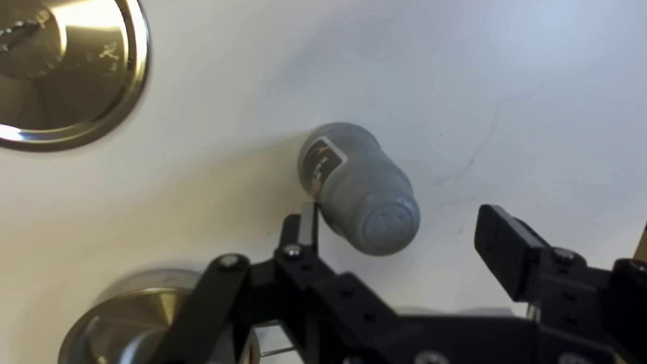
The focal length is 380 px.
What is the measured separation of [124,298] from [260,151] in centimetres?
10.2

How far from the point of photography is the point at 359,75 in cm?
18.8

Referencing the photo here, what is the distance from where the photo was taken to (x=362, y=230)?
130 mm

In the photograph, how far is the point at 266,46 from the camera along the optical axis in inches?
6.94

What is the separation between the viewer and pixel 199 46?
0.172 metres

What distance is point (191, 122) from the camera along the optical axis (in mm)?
183

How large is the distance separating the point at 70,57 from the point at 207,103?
57 millimetres

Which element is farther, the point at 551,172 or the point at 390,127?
the point at 551,172

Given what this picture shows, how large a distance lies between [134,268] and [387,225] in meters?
0.148

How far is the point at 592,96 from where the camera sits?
0.213 m

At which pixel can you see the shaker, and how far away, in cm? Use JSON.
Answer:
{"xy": [353, 174], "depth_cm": 14.0}

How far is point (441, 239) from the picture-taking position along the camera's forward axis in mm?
233

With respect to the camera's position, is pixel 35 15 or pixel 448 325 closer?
pixel 448 325

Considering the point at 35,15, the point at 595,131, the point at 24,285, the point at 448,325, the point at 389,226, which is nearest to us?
the point at 448,325

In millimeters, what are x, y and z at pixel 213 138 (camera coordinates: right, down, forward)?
(-54, -21, 188)

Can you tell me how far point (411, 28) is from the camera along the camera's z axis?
0.184m

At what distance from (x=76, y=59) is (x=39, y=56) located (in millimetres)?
14

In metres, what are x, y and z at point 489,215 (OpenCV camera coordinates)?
(0.068, 0.014, 0.158)
